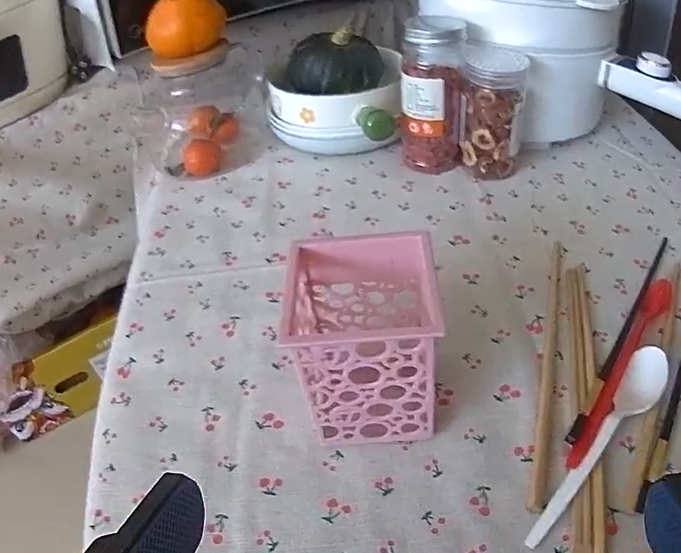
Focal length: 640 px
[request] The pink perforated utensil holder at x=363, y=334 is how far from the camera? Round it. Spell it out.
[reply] twenty-four centimetres
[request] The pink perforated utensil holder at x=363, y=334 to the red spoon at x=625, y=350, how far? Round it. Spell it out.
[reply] twenty centimetres
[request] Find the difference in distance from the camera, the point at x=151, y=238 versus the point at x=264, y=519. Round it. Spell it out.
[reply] twenty centimetres
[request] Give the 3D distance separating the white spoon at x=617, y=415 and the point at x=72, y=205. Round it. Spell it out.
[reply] sixty-six centimetres
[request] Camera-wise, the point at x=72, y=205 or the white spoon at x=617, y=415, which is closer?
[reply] the white spoon at x=617, y=415
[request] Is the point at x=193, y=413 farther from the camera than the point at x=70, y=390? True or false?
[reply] false
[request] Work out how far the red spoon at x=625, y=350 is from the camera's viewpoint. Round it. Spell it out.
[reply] thirty-two centimetres
